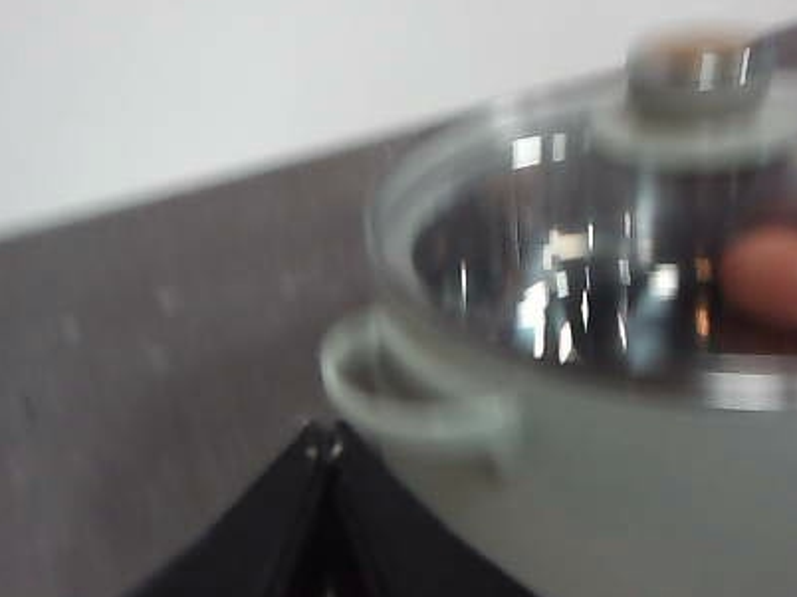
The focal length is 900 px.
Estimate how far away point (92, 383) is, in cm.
52.7
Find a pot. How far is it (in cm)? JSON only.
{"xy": [649, 417], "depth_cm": 23.7}
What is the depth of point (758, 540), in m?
0.24
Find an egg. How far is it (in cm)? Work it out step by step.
Location: (790, 278)
Edges: (791, 227), (791, 330)
Apparent span = 330 - 227 = 103 px
Real span ~ 4.5 cm
Depth = focal length * real span / apparent span = 900 * 4.5 / 103 = 39.3 cm
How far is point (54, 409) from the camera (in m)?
0.51
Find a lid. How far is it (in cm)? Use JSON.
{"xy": [704, 225], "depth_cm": 40.9}
